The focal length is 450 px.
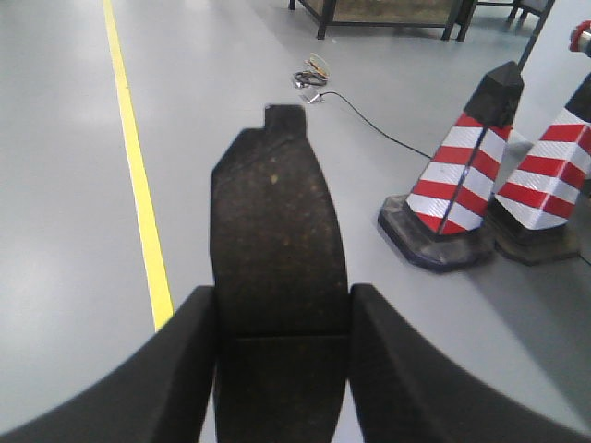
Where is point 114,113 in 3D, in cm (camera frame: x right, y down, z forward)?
(-79.6, -41.5, 215.2)

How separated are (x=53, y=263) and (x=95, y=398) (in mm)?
1508

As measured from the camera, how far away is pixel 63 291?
52.75 inches

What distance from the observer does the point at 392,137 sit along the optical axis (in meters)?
2.349

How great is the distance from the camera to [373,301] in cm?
11.3

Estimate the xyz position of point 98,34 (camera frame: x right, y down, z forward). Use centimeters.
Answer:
(-115.6, -104.9, 286.8)

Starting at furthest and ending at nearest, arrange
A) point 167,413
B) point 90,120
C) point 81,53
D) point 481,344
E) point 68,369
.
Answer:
point 81,53, point 90,120, point 481,344, point 68,369, point 167,413

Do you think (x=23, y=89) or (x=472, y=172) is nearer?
(x=472, y=172)

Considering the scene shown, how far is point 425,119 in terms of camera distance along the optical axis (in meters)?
2.555

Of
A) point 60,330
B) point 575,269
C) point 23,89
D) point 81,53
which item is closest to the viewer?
point 60,330

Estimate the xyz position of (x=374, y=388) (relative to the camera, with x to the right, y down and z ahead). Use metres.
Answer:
(0.019, 0.040, 0.098)

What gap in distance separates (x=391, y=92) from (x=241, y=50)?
1.013 m

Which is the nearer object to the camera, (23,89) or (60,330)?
(60,330)

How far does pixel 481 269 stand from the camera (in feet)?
5.471

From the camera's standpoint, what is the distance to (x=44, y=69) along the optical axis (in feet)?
7.922

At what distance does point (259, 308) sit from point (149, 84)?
2508 mm

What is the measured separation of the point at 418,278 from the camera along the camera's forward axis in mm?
1584

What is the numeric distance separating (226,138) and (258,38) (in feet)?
4.573

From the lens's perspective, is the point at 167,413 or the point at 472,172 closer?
the point at 167,413

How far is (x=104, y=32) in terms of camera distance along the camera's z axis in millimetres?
2909

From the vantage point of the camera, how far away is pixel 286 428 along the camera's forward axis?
12.3cm

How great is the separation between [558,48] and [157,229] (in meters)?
1.919

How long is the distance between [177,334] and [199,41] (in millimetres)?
3130
